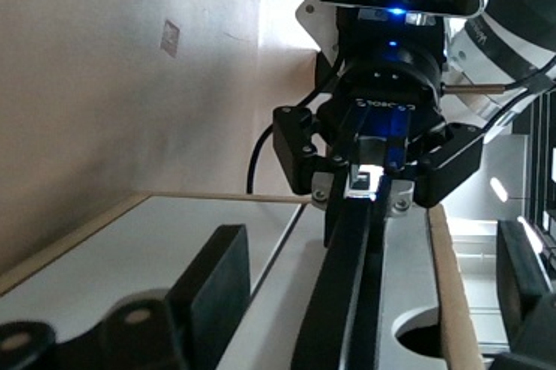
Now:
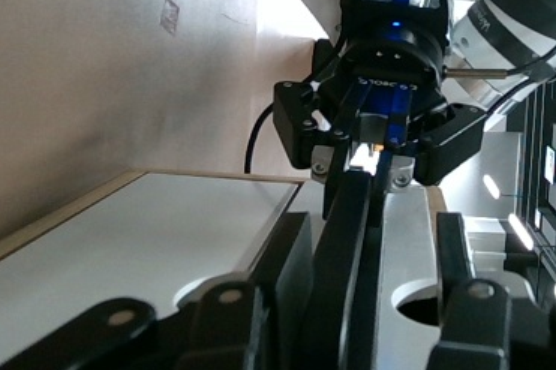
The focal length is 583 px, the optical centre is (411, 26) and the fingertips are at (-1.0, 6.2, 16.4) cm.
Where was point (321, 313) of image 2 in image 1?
[319, 346]
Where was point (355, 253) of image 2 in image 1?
[355, 282]
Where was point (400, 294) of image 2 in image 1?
[400, 323]
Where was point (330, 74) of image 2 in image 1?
[329, 94]
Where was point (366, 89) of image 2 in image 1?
[364, 111]
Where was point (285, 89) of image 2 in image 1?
[284, 114]
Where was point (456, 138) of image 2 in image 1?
[454, 159]
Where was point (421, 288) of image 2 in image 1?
[420, 316]
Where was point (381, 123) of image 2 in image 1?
[380, 146]
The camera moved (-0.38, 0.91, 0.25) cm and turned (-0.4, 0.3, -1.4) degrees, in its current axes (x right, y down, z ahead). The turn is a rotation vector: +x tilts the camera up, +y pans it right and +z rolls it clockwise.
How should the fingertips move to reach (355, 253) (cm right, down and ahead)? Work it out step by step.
Match in image 1: (355, 282)
Lens distortion: small
With the camera's turn undone = (355, 282) rotated by (0.4, -0.3, 1.4) degrees = (346, 276)
Parallax in y = 276 - 253 = 23 px
Pixels from centre = 276 - 26 = 250 px
Depth = (focal length · move down - pixels from centre · move ahead) / parallax = (583 · 0.91 - 250 · 0.25) / 23 = (530.53 - 62.5) / 23 = 468.03 / 23 = 20.3 cm
Right of the camera = (x - centre x) · depth / focal length = (355 - 411) · 20.3 / 583 = -1.9 cm
Down from the camera = (y - centre y) · depth / focal length = (253 - 26) · 20.3 / 583 = 7.9 cm
From the fingertips = (right, down, depth) - fingertips = (-1.9, 7.9, 20.3) - (-1.0, 6.2, 16.4) = (-0.9, 1.7, 3.9) cm
Would the fingertips close on that exact spot? no
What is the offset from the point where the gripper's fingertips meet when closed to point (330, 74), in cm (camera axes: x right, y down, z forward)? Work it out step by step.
Match in image 1: (329, 94)
Lens distortion: small
With the camera's turn undone = (329, 94) rotated by (0.4, -0.3, 1.4) degrees = (324, 88)
Parallax in y = 88 - 74 = 14 px
Pixels from centre = 88 - 26 = 62 px
Depth = (focal length · move down - pixels from centre · move ahead) / parallax = (583 · 0.91 - 62 · 0.25) / 14 = (530.53 - 15.5) / 14 = 515.03 / 14 = 36.8 cm
Right of the camera = (x - centre x) · depth / focal length = (330 - 411) · 36.8 / 583 = -5.1 cm
Down from the camera = (y - centre y) · depth / focal length = (74 - 26) · 36.8 / 583 = 3.0 cm
From the fingertips = (right, down, depth) - fingertips = (-5.1, 3.0, 36.8) - (-1.0, 6.2, 16.4) = (-4.1, -3.2, 20.4) cm
Would the fingertips close on that exact spot? no
